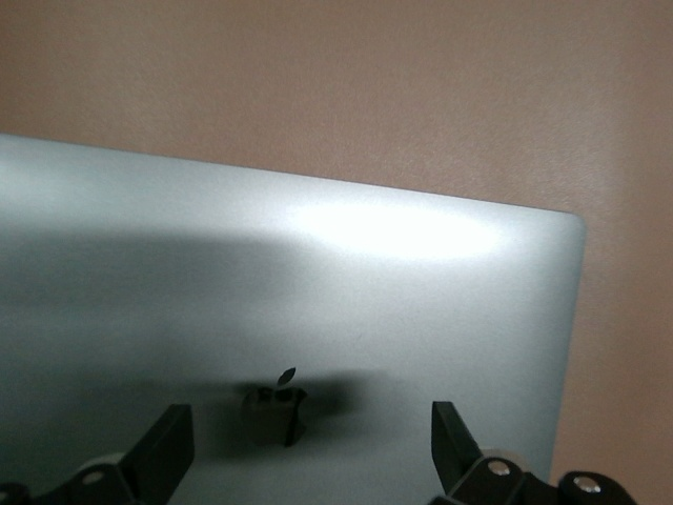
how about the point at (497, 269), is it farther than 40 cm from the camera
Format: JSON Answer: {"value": false}
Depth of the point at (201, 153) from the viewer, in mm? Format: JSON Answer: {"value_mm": 178}
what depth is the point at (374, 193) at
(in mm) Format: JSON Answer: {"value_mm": 190}
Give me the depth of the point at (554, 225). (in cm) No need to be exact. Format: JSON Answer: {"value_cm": 21}
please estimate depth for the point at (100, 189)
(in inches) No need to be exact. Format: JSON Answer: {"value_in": 7}
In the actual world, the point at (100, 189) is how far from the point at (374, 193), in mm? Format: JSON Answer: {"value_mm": 117}
